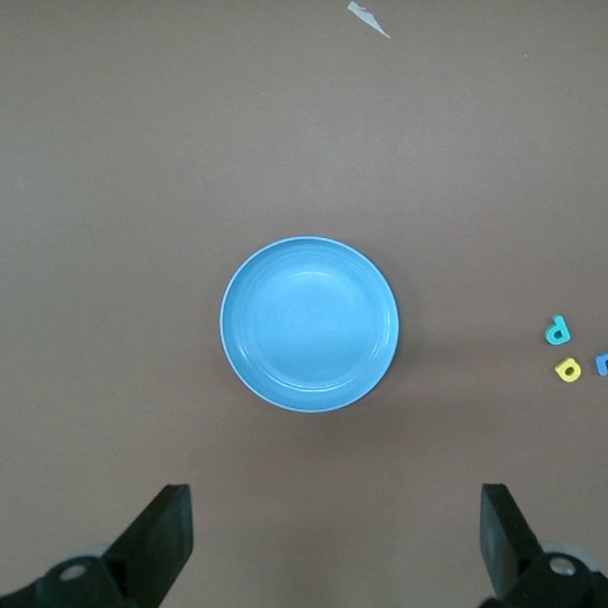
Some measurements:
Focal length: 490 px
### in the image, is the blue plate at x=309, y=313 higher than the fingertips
yep

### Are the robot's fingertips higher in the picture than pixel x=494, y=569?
yep

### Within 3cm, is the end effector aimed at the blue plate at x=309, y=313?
nope

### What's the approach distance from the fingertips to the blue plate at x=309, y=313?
15.7in

